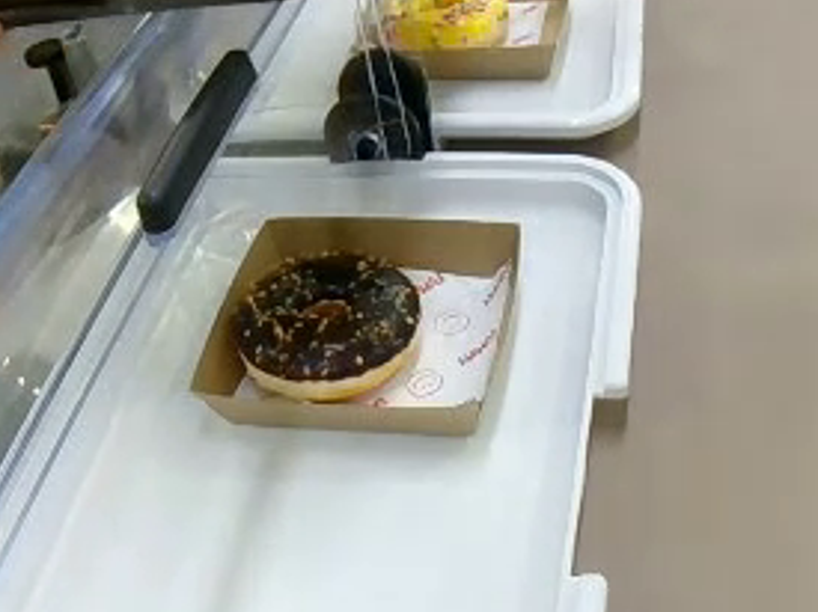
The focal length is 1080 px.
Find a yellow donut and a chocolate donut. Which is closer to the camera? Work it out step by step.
Yellow donut: pixel (444, 13), depth ≈ 71.6 cm
Chocolate donut: pixel (331, 319), depth ≈ 52.6 cm
Comparison: 52.6 < 71.6
Closer: chocolate donut
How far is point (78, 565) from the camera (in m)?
0.480
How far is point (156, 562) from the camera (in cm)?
47.5
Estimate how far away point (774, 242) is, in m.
0.566
